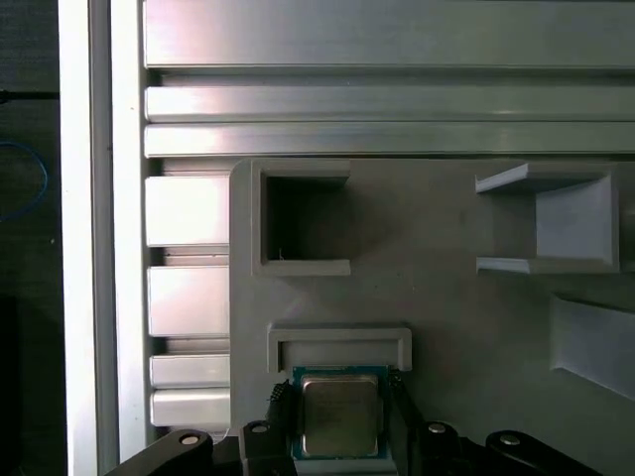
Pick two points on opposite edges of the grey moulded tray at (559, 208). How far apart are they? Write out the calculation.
True size ~ 3.8 cm
Edge pixels: (547, 163), (547, 273)
Apparent size = 273 - 163 = 110 px
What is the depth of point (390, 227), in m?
0.170
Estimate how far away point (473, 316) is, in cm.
17.1
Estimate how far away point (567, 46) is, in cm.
18.0
